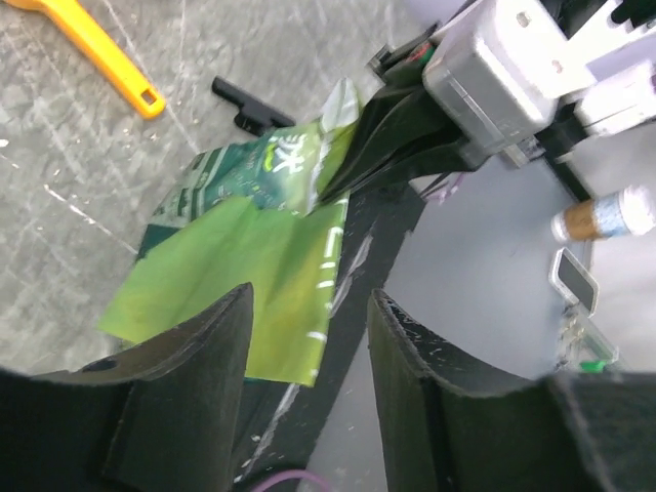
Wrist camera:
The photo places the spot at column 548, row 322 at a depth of 708 mm.
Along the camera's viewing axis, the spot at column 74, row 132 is 340 mm out.
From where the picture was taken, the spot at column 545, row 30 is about 132 mm away.
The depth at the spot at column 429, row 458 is 64 mm.
